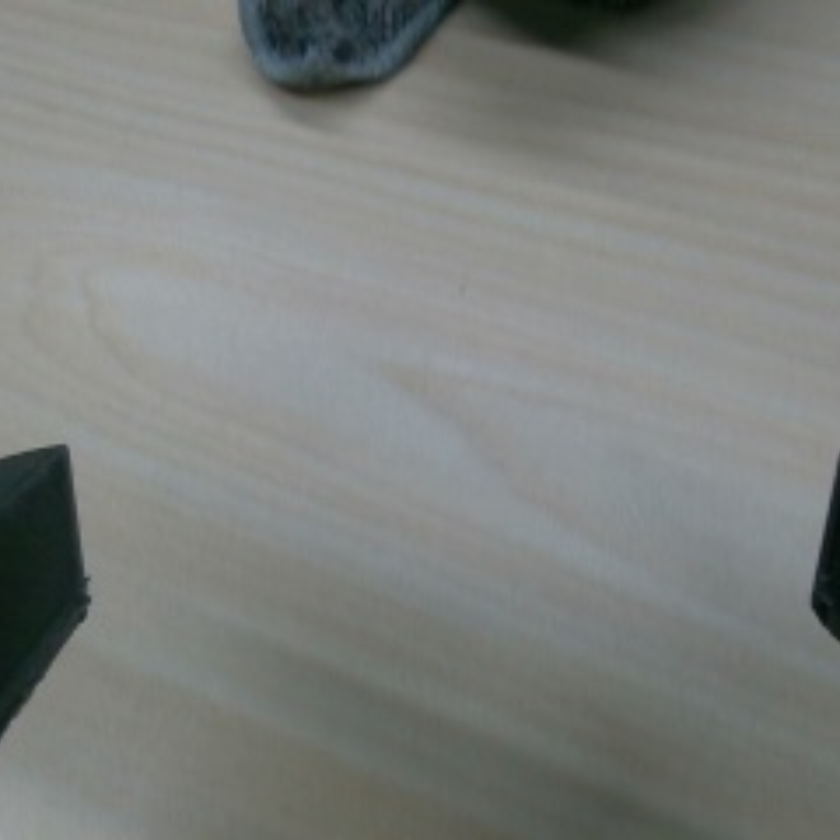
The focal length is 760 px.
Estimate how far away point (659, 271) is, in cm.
16.3
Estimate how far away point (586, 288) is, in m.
0.162
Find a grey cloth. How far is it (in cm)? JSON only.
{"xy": [337, 40], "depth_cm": 18.0}
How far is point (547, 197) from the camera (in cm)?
17.3
